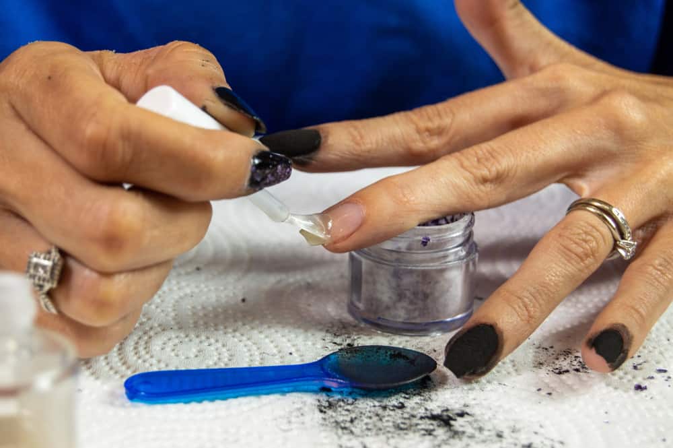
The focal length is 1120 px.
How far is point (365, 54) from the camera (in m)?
0.45
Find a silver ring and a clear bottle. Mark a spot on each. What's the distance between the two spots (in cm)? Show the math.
Silver ring: at (612, 224), depth ≈ 33.4 cm
Clear bottle: at (417, 279), depth ≈ 32.4 cm
Difference in the image plane ≈ 6.1 cm
Depth difference = 33.4 - 32.4 = 1.0 cm
Straight-line distance = √(difference in the image plane² + depth difference²) = √(6.1² + 1.0²) = 6.2 cm
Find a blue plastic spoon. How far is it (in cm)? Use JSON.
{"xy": [285, 378], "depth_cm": 29.4}
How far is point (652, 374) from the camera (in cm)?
30.8
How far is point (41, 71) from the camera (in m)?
0.28
